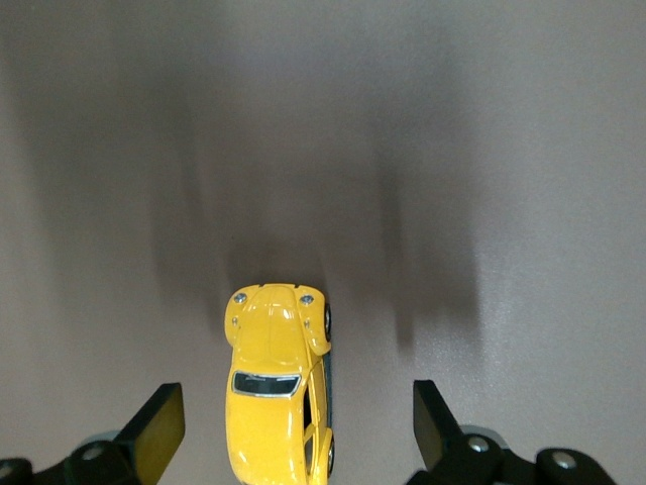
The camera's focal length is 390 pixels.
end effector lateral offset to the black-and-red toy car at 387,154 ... not found
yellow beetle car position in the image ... 276,390
